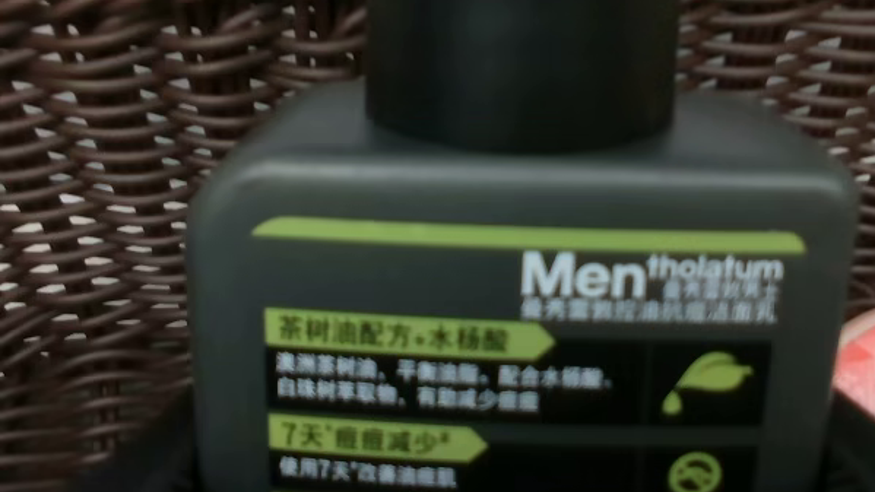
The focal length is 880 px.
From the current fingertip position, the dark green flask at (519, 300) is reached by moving 0.000 m to the right, 0.038 m up and 0.040 m back.
